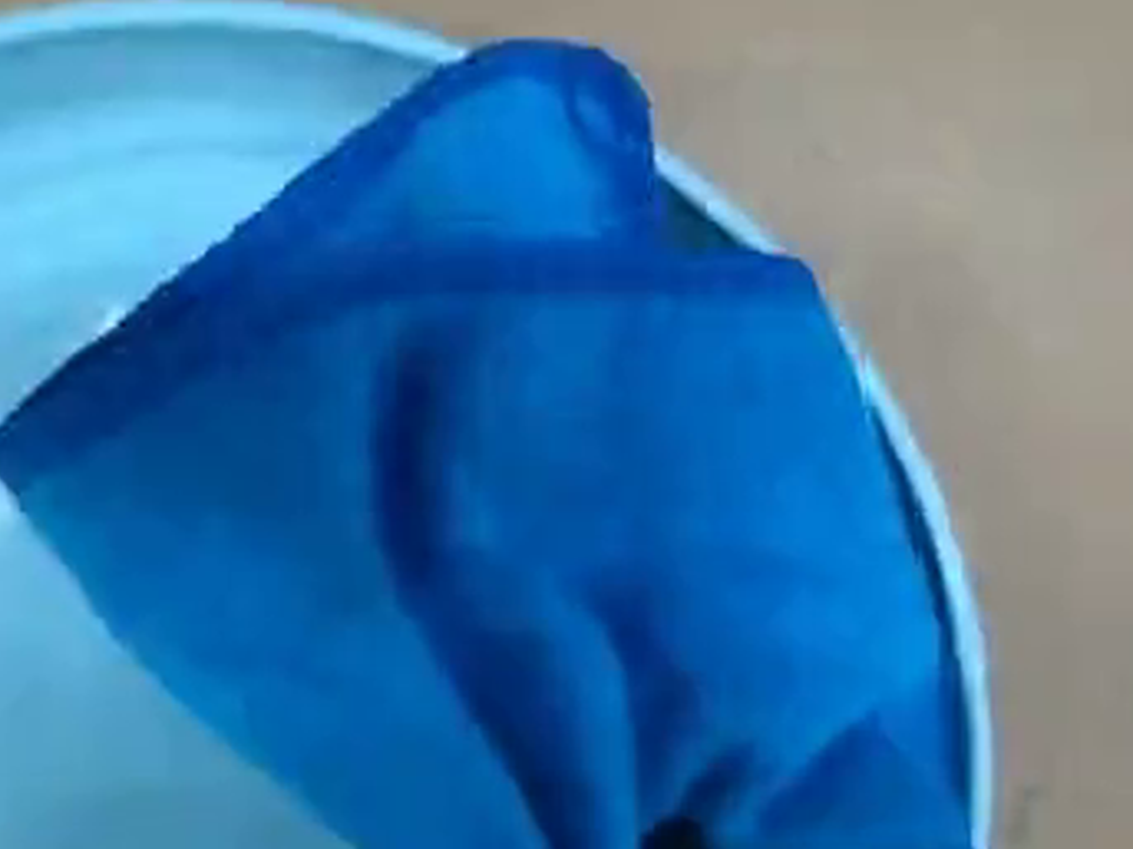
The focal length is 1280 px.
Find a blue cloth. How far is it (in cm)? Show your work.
Pixel: (480, 483)
Edge pixels: (294, 788), (895, 490)
Span in pixels = sqrt((895 - 294)^2 + (788 - 490)^2) = 671 px
True span: about 7.3 cm
Depth = focal length * true span / span in pixels = 1280 * 7.3 / 671 = 13.9 cm
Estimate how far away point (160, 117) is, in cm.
16.3
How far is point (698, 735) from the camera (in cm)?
13.7
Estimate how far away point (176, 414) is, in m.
0.133
